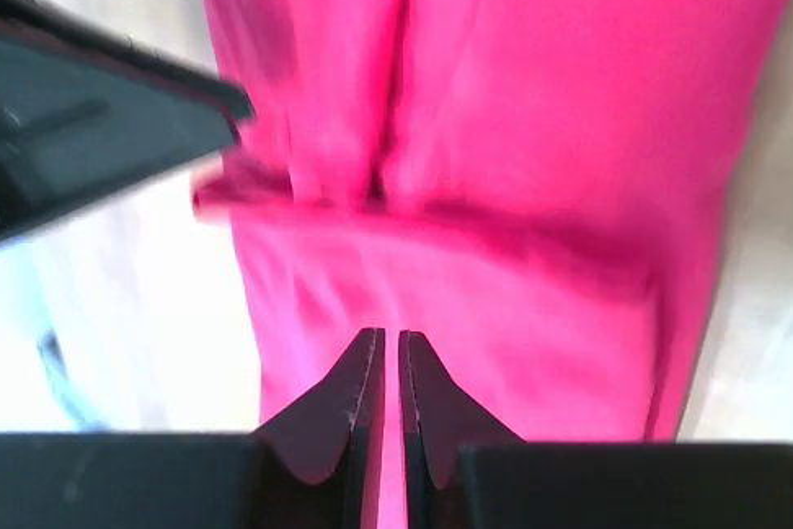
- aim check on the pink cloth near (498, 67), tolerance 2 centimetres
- no
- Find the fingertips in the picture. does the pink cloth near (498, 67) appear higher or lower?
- The pink cloth near (498, 67) is higher in the picture.
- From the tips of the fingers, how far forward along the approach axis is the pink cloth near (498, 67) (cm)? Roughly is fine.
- Something like 7 centimetres.
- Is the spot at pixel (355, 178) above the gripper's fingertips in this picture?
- Yes.
